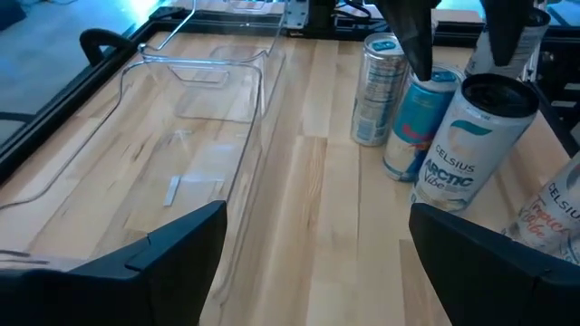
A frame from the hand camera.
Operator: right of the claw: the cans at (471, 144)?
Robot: Yes.
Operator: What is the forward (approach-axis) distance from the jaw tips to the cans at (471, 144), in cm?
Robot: 12.7 centimeters.
